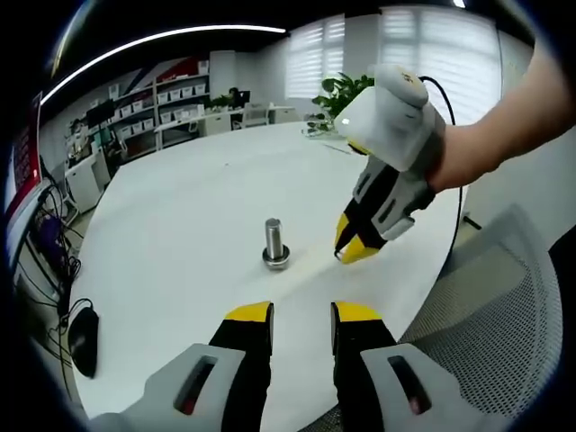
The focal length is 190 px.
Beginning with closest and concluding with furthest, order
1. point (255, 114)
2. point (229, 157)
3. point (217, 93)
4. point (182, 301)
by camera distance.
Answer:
point (182, 301) < point (229, 157) < point (255, 114) < point (217, 93)

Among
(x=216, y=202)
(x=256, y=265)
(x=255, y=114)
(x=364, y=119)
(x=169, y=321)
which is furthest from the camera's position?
(x=255, y=114)

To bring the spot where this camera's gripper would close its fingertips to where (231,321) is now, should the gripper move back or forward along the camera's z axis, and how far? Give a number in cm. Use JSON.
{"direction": "back", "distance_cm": 4.4}

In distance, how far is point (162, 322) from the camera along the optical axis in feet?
0.53

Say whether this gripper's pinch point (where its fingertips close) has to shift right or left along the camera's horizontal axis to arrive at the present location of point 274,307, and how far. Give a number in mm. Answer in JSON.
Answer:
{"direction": "left", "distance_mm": 25}

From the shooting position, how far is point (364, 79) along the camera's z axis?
75.4 cm

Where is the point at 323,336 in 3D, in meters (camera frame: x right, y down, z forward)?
(0.026, 0.123, 0.174)

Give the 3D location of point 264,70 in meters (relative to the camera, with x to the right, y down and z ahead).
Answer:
(-0.979, -4.211, 4.137)

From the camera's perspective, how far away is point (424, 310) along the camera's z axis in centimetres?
18.6

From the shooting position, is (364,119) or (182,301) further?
(182,301)

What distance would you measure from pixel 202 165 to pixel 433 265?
0.67 metres

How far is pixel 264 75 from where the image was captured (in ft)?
13.80

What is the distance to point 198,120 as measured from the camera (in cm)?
251.8

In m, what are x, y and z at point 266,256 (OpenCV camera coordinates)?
(-0.041, 0.048, 0.240)

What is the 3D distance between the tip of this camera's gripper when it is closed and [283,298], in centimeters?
9.8

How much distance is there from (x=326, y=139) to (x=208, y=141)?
0.59m

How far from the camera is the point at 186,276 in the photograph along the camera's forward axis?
224mm

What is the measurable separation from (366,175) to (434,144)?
0.308 feet

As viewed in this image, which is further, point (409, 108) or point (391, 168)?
point (391, 168)

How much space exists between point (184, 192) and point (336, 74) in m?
3.56

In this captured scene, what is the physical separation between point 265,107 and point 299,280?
11.114ft

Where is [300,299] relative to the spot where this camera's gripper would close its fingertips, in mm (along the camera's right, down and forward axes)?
(4, 43, 87)

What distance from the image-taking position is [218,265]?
0.806 ft

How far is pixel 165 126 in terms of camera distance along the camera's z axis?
2.39m

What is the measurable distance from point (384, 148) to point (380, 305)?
0.593 ft

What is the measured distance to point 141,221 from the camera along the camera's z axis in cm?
31.3

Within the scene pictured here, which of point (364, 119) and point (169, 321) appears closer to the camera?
point (364, 119)
